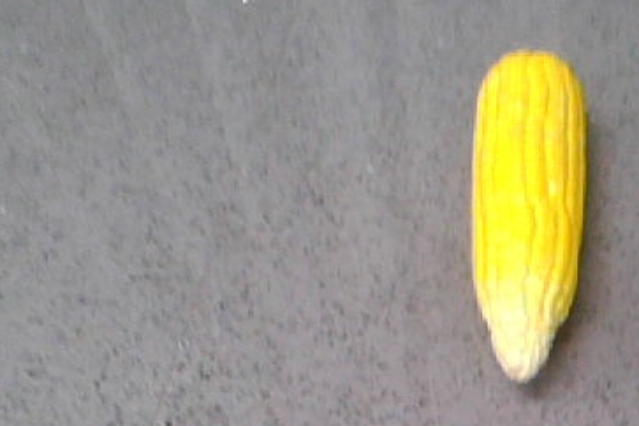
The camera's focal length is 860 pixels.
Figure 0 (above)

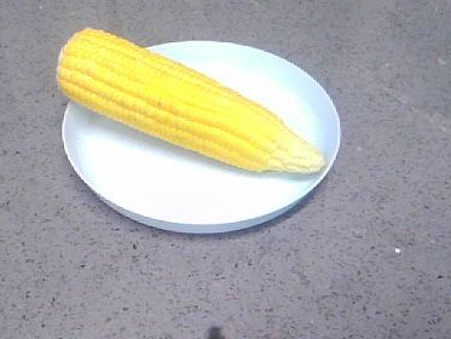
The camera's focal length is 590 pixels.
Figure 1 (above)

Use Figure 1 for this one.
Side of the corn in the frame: left.
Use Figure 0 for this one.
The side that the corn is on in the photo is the right.
